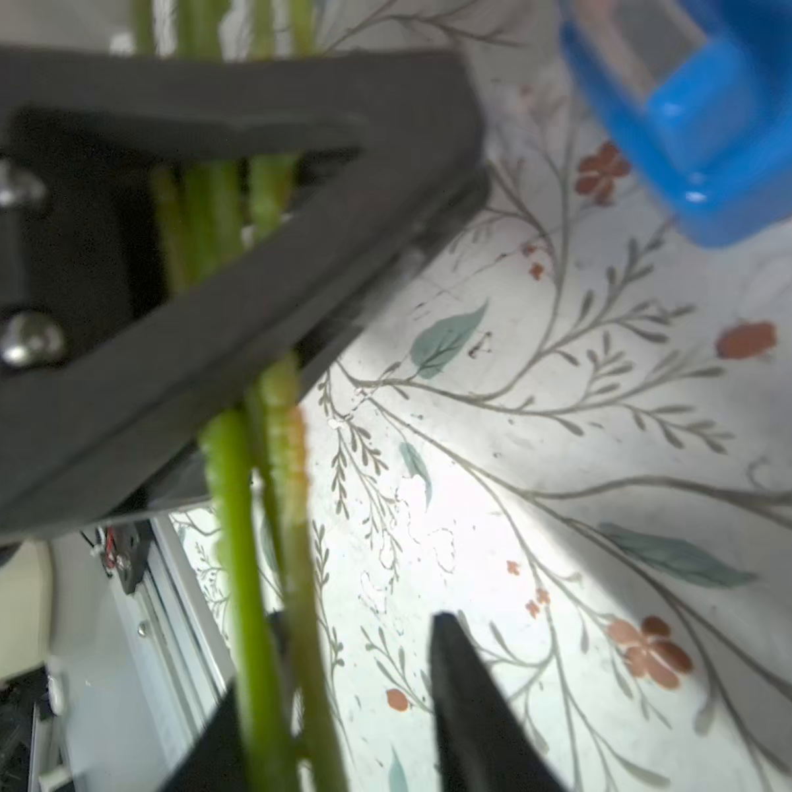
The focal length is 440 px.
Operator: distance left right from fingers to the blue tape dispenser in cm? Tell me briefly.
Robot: About 5.1 centimetres right, I think.
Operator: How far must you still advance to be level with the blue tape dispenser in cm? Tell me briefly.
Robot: Around 0.5 centimetres forward.
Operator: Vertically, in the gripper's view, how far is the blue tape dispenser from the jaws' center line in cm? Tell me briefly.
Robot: Estimate: 9.3 centimetres up.
